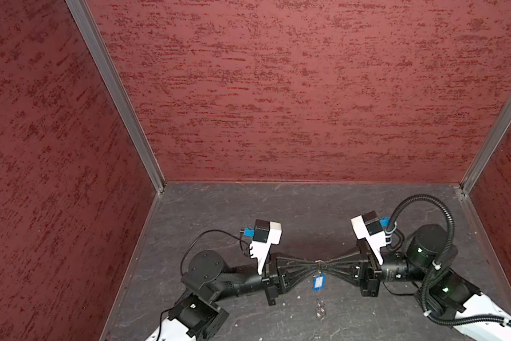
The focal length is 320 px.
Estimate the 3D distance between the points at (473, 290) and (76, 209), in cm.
91.2
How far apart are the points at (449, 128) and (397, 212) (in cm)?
71.1
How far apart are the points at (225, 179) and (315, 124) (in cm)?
43.1
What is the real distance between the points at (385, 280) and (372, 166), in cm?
69.2
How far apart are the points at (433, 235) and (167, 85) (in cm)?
86.3
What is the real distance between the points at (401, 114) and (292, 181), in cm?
46.7
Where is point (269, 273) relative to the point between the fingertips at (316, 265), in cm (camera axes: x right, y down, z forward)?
-8.3, 0.5, -5.1
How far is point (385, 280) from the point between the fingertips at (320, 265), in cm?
12.2
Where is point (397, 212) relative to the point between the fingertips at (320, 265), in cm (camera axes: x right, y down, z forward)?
11.9, -10.0, -8.7
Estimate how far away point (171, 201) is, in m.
1.189
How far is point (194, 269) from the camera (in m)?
0.523
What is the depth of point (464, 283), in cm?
56.3
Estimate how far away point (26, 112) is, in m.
0.655
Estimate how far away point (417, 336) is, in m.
0.880
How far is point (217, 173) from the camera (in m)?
1.242
